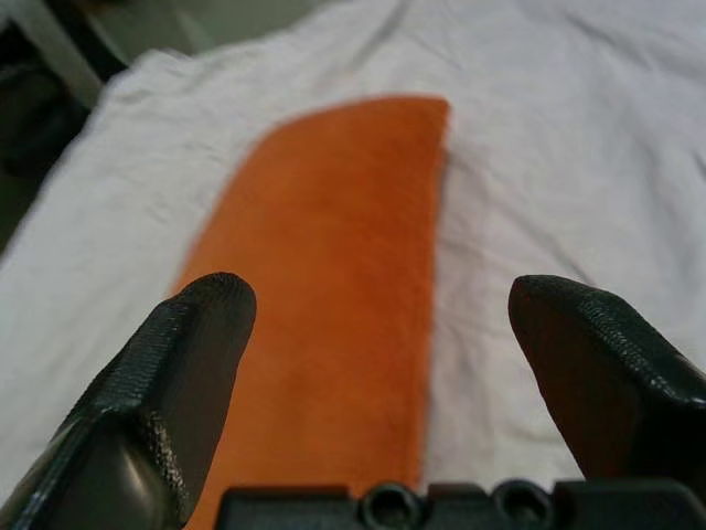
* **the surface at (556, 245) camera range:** 37.2 cm
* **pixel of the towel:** (332, 221)
